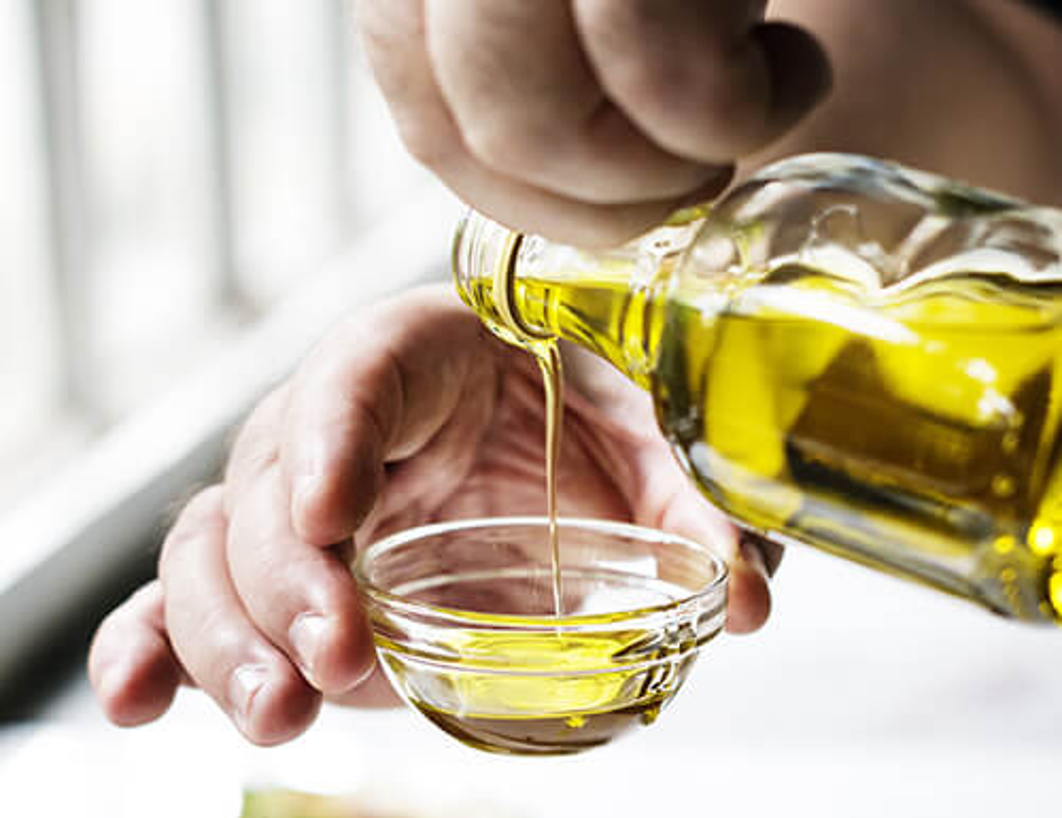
How far back from the lens is the glass bowl (cm)? Leave out the unit. 42.6
The glass bowl: how long (cm)? Leave out the unit. 7.0
